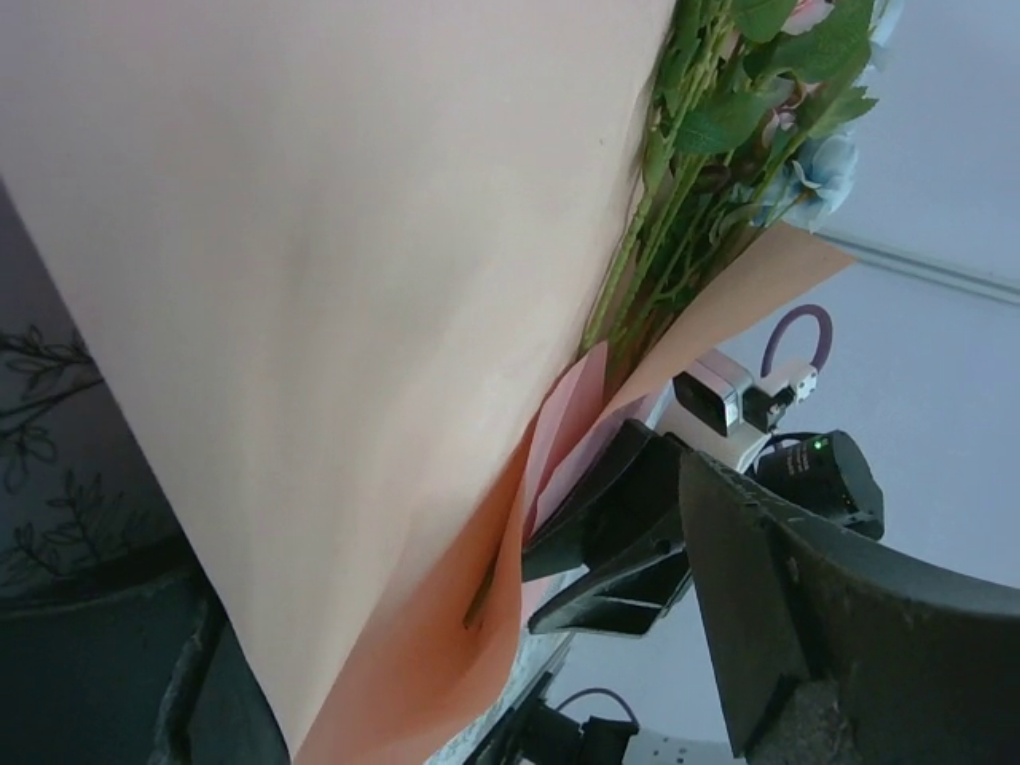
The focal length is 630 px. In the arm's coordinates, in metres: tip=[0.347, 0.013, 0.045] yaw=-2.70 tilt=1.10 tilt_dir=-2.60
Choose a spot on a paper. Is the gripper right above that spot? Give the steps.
Paper: at (324, 223)
Where the gripper would land: (367, 408)
Gap right in the picture: about -0.001 m
Gap up in the picture: about 0.055 m
Picture right, in the arm's axes = (cos(yaw), sin(yaw)) = (cos(-2.70), sin(-2.70)) = (-0.904, -0.427)
Picture up, in the arm's axes = (-sin(yaw), cos(yaw)) = (0.427, -0.904)
Move = gap right * picture right + gap up * picture up = -0.001 * (-0.904, -0.427) + 0.055 * (0.427, -0.904) = (0.024, -0.049) m
Goal = tip + move = (0.347, 0.013) + (0.024, -0.049) = (0.371, -0.036) m
Distance to move = sqrt(0.024^2 + (-0.049)^2) = 0.055 m
Lined up (within 0.02 m)? 0.055 >= 0.02, so no
